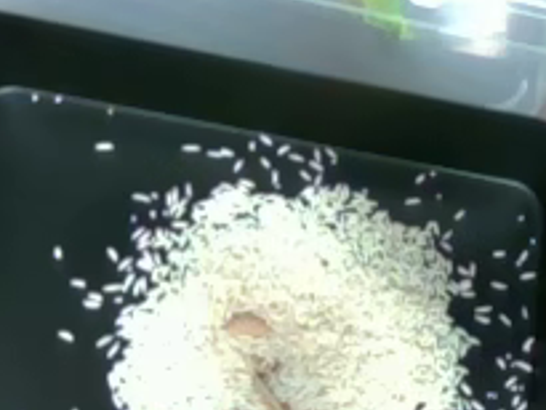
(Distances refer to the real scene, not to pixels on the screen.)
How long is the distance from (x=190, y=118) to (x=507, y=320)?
0.538 ft

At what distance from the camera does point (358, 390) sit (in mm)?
337

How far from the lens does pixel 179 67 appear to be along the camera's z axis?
0.377 metres

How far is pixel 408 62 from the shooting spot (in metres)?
0.367

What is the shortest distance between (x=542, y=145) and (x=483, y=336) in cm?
8.5

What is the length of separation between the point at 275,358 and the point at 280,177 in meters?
0.082

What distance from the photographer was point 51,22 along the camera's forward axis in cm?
37.7

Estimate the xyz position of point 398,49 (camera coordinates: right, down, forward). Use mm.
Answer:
(52, -65, 358)

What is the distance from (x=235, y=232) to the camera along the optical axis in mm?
374

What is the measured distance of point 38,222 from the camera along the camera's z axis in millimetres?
380

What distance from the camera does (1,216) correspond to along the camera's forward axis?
382 millimetres

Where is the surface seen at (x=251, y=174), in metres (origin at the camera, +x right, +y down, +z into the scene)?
(-0.007, -0.013, 0.387)

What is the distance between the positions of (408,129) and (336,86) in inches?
1.46

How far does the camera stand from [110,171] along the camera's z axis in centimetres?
39.0

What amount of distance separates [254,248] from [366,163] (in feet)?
0.208

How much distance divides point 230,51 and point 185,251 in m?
0.090

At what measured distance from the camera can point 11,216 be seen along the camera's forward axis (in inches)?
15.02

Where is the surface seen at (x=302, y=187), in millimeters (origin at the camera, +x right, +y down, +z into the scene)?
(14, -8, 383)
